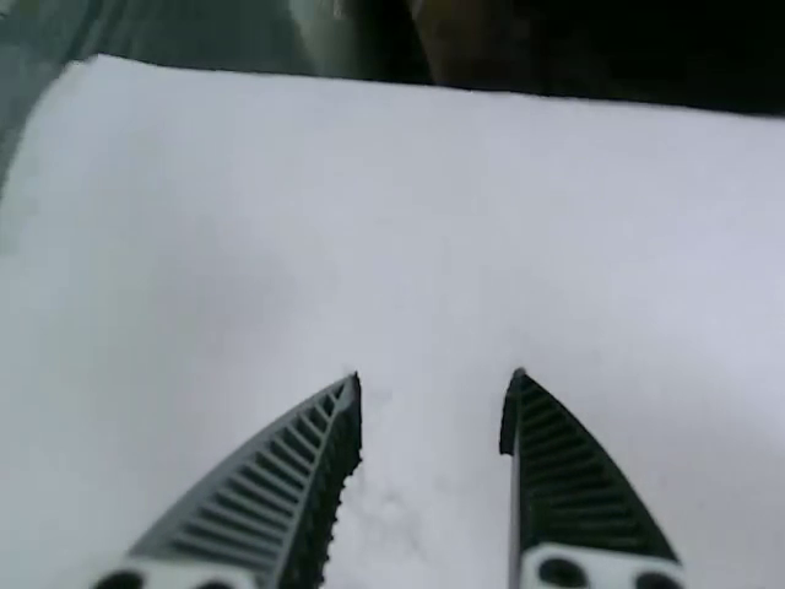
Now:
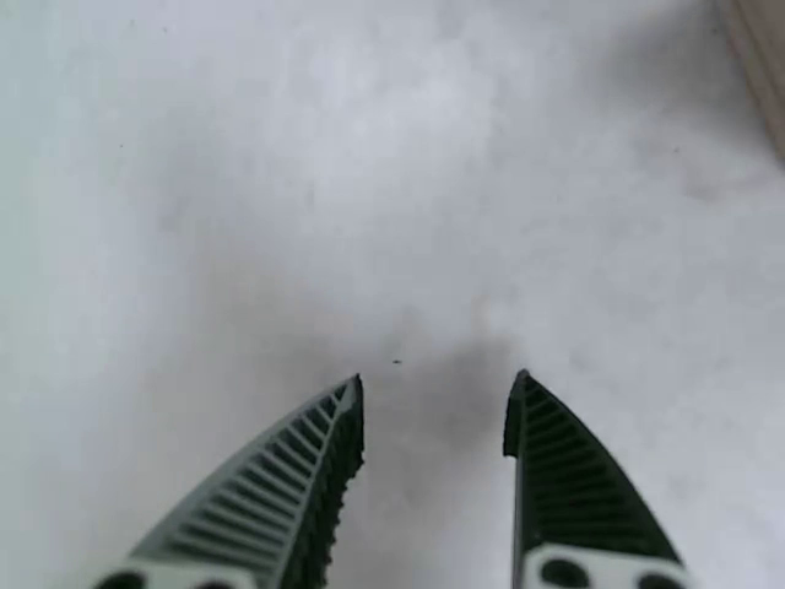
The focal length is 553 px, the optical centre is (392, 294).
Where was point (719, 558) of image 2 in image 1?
out of view
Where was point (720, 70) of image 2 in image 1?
out of view
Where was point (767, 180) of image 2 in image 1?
out of view
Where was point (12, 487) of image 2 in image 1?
out of view
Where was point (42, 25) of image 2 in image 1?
hidden
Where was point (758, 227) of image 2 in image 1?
out of view
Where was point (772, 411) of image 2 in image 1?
out of view
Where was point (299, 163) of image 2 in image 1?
out of view
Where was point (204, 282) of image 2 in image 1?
out of view
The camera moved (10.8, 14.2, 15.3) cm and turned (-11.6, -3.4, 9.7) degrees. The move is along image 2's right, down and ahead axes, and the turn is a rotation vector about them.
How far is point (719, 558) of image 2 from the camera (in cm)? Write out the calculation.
Match in image 1: out of view, so can't triangulate
Estimated depth ≈ 13.5 cm
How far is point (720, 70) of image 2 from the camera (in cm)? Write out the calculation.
Match in image 1: out of view, so can't triangulate
Estimated depth ≈ 14.2 cm
